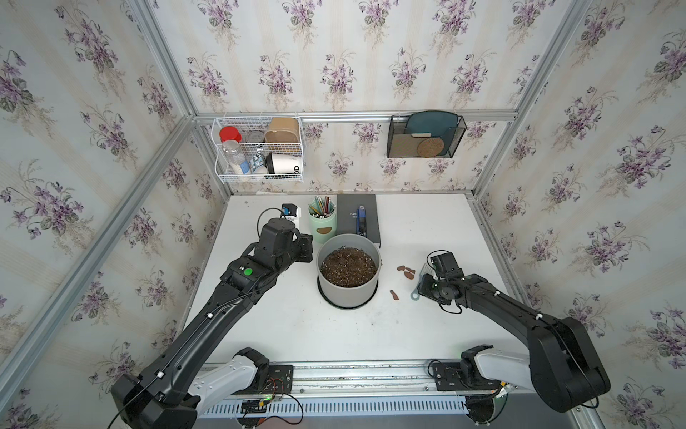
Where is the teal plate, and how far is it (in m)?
(441, 124), 0.950 m
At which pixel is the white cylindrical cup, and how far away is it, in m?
(276, 164), 0.937 m
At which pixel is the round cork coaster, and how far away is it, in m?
(428, 148), 0.992 m
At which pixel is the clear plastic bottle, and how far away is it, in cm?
(234, 160), 92.2 cm
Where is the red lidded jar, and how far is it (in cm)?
(228, 133), 93.2 cm
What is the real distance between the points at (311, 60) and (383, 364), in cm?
97.5
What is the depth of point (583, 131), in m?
0.76
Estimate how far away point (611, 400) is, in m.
0.67
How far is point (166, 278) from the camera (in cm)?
82.5
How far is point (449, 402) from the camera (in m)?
0.72
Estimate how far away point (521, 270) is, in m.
1.01
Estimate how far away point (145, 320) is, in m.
0.77
